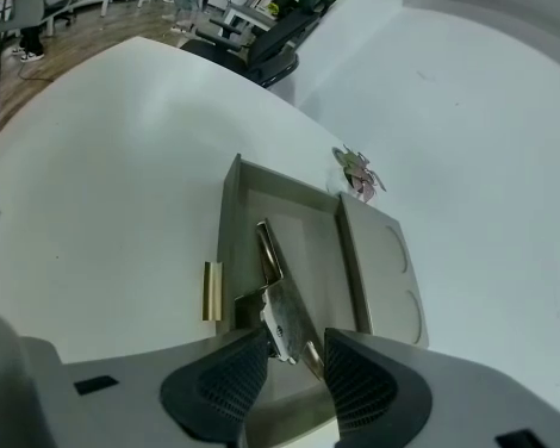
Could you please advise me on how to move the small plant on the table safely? Hold it gently by its clear container and keep it upright, so that the leaves aren't crushed and nothing spills.
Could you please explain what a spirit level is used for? A spirit level is used to check whether a surface is perfectly horizontal or vertical.
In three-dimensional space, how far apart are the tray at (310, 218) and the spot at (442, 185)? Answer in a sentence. The tray at (310, 218) and the spot at (442, 185) are 28 cm apart.
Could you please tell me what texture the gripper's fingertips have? The dark fingertips have a ridged texture, with rows of fine raised lines.
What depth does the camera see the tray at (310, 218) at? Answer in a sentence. The camera's distance to the tray at (310, 218) comes out to 24 cm.
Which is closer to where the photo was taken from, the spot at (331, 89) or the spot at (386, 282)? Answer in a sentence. Checking the spot at (331, 89) against the spot at (386, 282), the one with less depth is the spot at (386, 282).
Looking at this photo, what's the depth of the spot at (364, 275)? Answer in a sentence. From the viewpoint of this photo, the spot at (364, 275) is 19 cm away.
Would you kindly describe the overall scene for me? A grey open container holding shiny metal pieces sits on a white table beside a white wall, with a small plant nearby. The dark jaws of a gripper reach in from the bottom of the view. Black seating and part of a person can be seen in the background.
